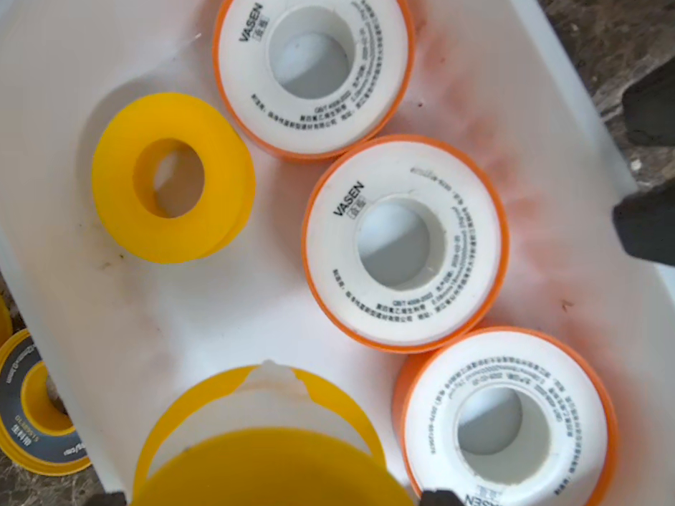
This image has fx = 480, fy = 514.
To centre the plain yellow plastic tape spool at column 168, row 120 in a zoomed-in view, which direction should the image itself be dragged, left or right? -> Right
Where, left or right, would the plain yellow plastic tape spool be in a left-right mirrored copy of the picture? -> Right
